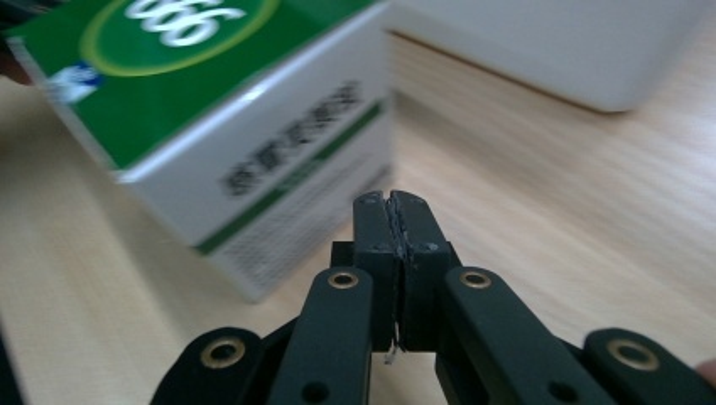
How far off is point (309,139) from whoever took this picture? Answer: 10.3 cm
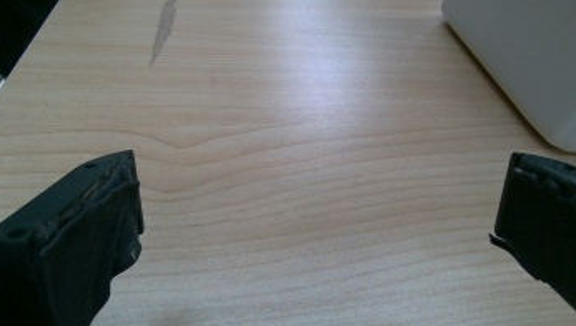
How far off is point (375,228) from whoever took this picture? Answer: 14.2 cm
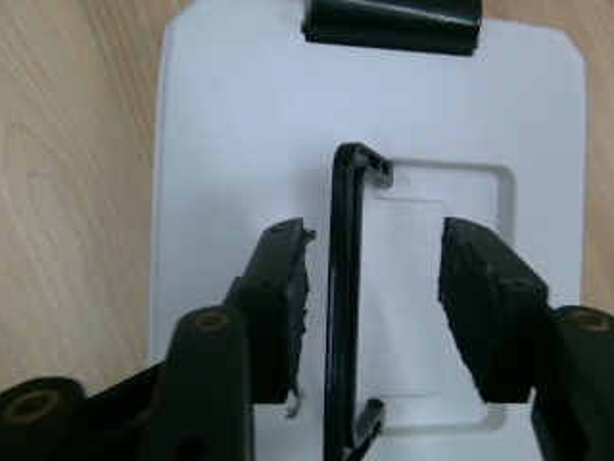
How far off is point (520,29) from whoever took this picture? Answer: 16.5 cm
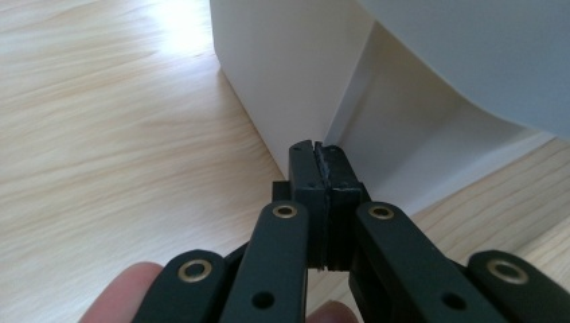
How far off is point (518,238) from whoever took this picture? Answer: 16.8 cm
